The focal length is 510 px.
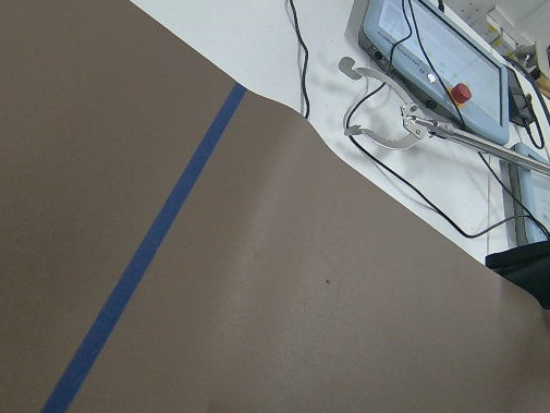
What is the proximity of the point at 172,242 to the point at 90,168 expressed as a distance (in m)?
0.064

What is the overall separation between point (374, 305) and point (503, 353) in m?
0.144

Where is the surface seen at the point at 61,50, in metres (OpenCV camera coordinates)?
(-0.135, -0.099, 0.326)

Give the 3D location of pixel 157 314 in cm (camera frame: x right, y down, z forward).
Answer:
(-6.5, 6.0, 28.0)

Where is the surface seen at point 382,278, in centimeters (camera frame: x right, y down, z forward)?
(8.3, 5.6, 38.9)

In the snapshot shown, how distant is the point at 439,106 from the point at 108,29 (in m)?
0.527

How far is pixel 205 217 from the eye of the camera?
0.327 m

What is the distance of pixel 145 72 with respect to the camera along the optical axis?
13.96 inches

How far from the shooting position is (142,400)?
255mm

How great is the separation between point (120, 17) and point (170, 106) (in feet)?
0.249

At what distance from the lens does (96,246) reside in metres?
0.279

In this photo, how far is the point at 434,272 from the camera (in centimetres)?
42.5

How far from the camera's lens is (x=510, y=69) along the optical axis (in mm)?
957

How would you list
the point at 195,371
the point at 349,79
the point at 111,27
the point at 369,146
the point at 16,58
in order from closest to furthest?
1. the point at 195,371
2. the point at 16,58
3. the point at 111,27
4. the point at 369,146
5. the point at 349,79

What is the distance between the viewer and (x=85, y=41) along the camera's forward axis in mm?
339

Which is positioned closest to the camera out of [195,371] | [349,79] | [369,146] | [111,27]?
[195,371]

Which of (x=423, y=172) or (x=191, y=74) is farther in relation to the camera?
(x=423, y=172)

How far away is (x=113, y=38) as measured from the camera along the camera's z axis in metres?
0.353

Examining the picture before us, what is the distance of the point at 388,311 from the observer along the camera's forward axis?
14.83 inches

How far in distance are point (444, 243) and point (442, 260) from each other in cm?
2.0

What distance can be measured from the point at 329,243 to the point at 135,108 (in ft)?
0.543

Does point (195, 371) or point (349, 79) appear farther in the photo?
point (349, 79)

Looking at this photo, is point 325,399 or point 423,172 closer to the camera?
point 325,399
